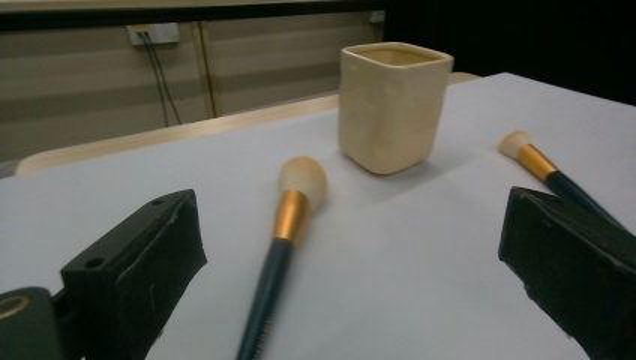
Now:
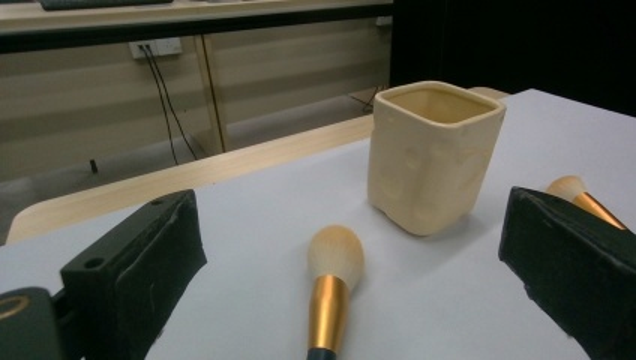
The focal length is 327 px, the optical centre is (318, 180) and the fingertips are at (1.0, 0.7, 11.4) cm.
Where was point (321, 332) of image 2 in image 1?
[285, 227]
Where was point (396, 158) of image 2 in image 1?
[359, 101]
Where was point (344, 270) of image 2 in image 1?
[307, 187]
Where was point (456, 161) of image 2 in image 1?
[407, 101]
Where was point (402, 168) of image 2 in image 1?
[364, 110]
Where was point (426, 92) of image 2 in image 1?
[391, 52]
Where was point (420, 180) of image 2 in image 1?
[378, 120]
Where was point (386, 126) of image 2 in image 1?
[350, 74]
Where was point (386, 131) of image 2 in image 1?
[350, 78]
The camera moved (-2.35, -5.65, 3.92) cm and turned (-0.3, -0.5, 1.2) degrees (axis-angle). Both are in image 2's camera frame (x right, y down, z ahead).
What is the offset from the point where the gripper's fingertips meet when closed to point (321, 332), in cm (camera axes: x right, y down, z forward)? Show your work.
In image 1: (285, 227)
Lens distortion: small
Without the rotation = (285, 227) rotated by (0.3, 0.5, -1.2) degrees = (289, 226)
Disparity in y = 226 − 332 = -106 px
Pixels from centre = 226 − 180 = 46 px
Depth = (focal length × move down − pixels from centre × move ahead) ÷ disparity = (327 × (-5.65) − 46 × 3.92) ÷ (-106) = (-1847.55 − 180.32) ÷ (-106) = -2027.87 ÷ (-106) = 19.1 cm
Right of the camera = (x − centre x) × depth ÷ focal length = (321 − 318) × 19.1 ÷ 327 = 0.2 cm
Down from the camera = (y − centre y) × depth ÷ focal length = (332 − 180) × 19.1 ÷ 327 = 8.9 cm
From the fingertips = (right, down, depth) − fingertips = (0.2, 8.9, 19.1) − (1.0, 0.7, 11.4) = (-0.8, 8.2, 7.7) cm
Between the fingers? no
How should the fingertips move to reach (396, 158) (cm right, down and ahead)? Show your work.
In image 1: (359, 101)
Lens distortion: small
Without the rotation = (359, 101) rotated by (0.3, 0.5, -1.2) degrees = (360, 98)
Disparity in y = 98 − 158 = -60 px
Pixels from centre = 98 − 180 = -82 px
Depth = (focal length × move down − pixels from centre × move ahead) ÷ disparity = (327 × (-5.65) − (-82) × 3.92) ÷ (-60) = (-1847.55 − (-321.44)) ÷ (-60) = -1526.11 ÷ (-60) = 25.4 cm
Right of the camera = (x − centre x) × depth ÷ focal length = (396 − 318) × 25.4 ÷ 327 = 6.1 cm
Down from the camera = (y − centre y) × depth ÷ focal length = (158 − 180) × 25.4 ÷ 327 = -1.7 cm
From the fingertips = (right, down, depth) − fingertips = (6.1, -1.7, 25.4) − (1.0, 0.7, 11.4) = (5.1, -2.4, 14.0) cm
Between the fingers? no
